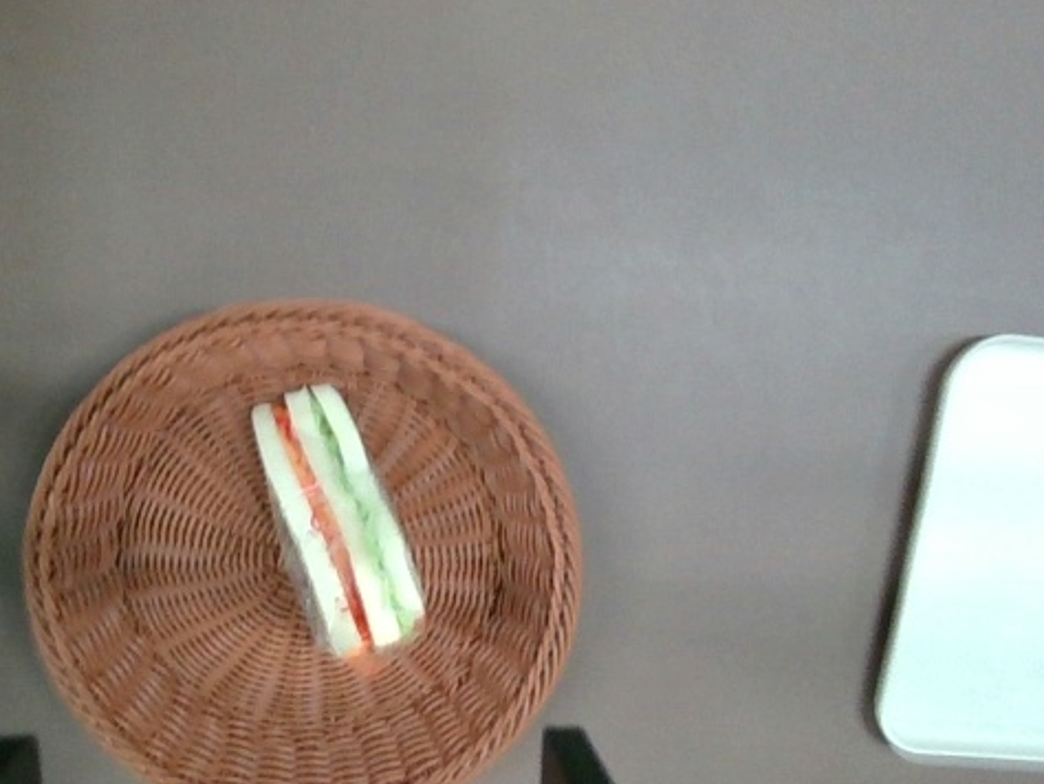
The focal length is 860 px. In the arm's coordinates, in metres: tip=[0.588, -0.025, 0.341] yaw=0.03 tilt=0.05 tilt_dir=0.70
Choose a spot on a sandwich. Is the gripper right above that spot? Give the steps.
Sandwich: pixel (338, 518)
Spot straight below the gripper: (364, 496)
Offset right in the image ~ -0.013 m
Offset up in the image ~ -0.010 m
Image right, in the arm's axes = (cos(yaw), sin(yaw)) = (cos(0.03), sin(0.03)) = (1.000, 0.030)
Image up, in the arm's axes = (-sin(yaw), cos(yaw)) = (-0.030, 1.000)
Move = offset right * image right + offset up * image up = -0.013 * (1.000, 0.030) + (-0.010) * (-0.030, 1.000) = (-0.013, -0.010) m
Goal = tip + move = (0.588, -0.025) + (-0.013, -0.010) = (0.575, -0.035) m
Distance to move = sqrt((-0.013)**2 + (-0.010)**2) = 0.016 m
Lined up (within 0.02 m)? 0.016 < 0.02, so yes
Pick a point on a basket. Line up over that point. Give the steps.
Basket: pixel (144, 582)
Spot straight below the gripper: (364, 496)
Offset right in the image ~ -0.129 m
Offset up in the image ~ -0.061 m
Image right, in the arm's axes = (cos(yaw), sin(yaw)) = (cos(0.03), sin(0.03)) = (1.000, 0.030)
Image up, in the arm's axes = (-sin(yaw), cos(yaw)) = (-0.030, 1.000)
Move = offset right * image right + offset up * image up = -0.129 * (1.000, 0.030) + (-0.061) * (-0.030, 1.000) = (-0.127, -0.065) m
Goal = tip + move = (0.588, -0.025) + (-0.127, -0.065) = (0.461, -0.090) m
Distance to move = sqrt((-0.127)**2 + (-0.065)**2) = 0.143 m
Lined up already (within 0.02 m)? 0.143 >= 0.02, so no
